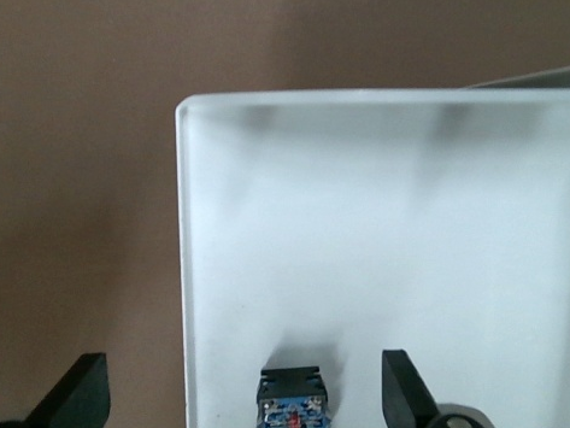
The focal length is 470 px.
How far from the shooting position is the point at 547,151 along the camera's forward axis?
0.240 meters

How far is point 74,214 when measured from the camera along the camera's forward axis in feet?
1.259

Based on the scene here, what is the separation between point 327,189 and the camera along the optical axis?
9.55 inches

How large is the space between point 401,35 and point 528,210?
0.621 ft

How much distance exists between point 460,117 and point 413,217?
0.185 ft

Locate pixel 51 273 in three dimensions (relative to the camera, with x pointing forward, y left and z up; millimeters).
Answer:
(393, 199, -50)

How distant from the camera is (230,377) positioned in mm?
262

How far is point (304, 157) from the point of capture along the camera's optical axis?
9.38 inches

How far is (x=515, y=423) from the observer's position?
0.274m

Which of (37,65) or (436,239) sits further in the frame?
(37,65)

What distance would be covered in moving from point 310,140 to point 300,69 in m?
0.155

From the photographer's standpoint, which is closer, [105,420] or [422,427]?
[422,427]

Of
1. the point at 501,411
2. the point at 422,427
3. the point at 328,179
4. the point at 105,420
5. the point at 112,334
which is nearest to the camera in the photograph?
the point at 422,427

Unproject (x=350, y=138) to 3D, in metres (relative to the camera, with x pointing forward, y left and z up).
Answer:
(0.237, -0.033, 0.039)

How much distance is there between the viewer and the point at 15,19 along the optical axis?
349 millimetres

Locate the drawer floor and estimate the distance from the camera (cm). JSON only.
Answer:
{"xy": [394, 212], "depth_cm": 24.6}

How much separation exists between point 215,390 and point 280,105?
0.159 meters

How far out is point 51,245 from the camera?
0.388 meters
